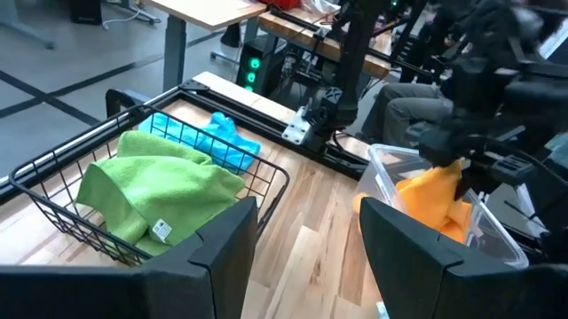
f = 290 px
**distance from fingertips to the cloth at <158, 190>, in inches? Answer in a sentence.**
The distance separating the cloth at <158, 190> from the fingertips is 12.1 in.

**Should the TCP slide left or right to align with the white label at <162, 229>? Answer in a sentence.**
From the hand's current position, the white label at <162, 229> is to the left.

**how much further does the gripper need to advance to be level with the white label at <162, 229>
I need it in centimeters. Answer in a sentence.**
The remaining forward travel before the fingers are even with the white label at <162, 229> is 20.8 cm.

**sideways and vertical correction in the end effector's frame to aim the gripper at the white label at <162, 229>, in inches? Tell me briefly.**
It's 6.4 in left and 5.7 in down.

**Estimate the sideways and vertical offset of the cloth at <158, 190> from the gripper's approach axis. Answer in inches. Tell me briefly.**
Move 6.8 in left and 4.0 in down.

